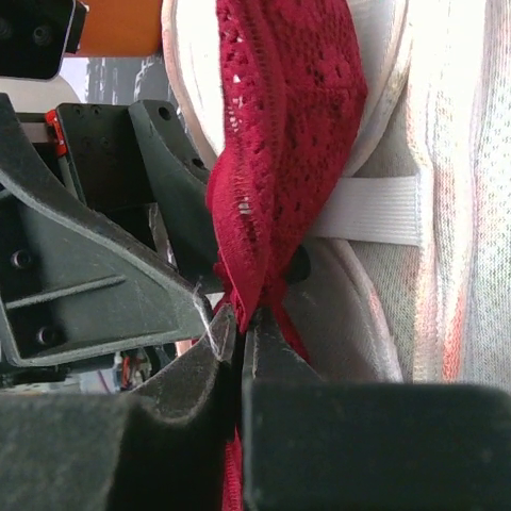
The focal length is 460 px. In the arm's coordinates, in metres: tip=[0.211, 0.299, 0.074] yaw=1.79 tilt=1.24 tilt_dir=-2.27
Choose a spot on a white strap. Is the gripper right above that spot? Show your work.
White strap: at (369, 213)
Spot straight below the gripper: (244, 314)
Error right in the image ≈ 0.005 m
Error up in the image ≈ 0.034 m
Image right, in the arm's axes = (cos(yaw), sin(yaw)) = (cos(1.79), sin(1.79)) = (-0.217, 0.976)
Image up, in the arm's axes = (-sin(yaw), cos(yaw)) = (-0.976, -0.217)
Move = error right × image right + error up × image up = 0.005 × (-0.217, 0.976) + 0.034 × (-0.976, -0.217) = (-0.034, -0.002) m
Goal = tip + move = (0.211, 0.299) + (-0.034, -0.002) = (0.177, 0.297) m
Distance to move = √((-0.034)² + (-0.002)²) = 0.034 m
Lined up (within 0.02 m)? 0.034 ≥ 0.02, so no
